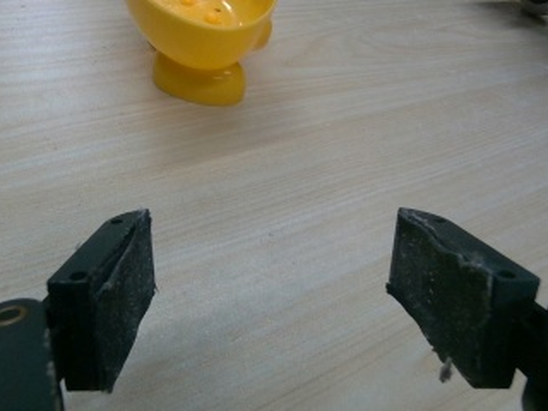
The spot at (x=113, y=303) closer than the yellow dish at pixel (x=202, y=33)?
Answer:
Yes
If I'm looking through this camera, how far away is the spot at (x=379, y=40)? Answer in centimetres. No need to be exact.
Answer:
Its depth is about 28 cm.
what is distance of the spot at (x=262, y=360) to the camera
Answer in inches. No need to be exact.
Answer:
The depth is 5 in.
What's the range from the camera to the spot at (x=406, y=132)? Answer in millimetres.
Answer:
The depth is 225 mm.
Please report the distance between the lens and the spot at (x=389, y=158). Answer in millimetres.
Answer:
Roughly 207 mm from the viewpoint.
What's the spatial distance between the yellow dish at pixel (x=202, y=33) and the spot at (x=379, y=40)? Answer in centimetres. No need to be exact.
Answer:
19 cm
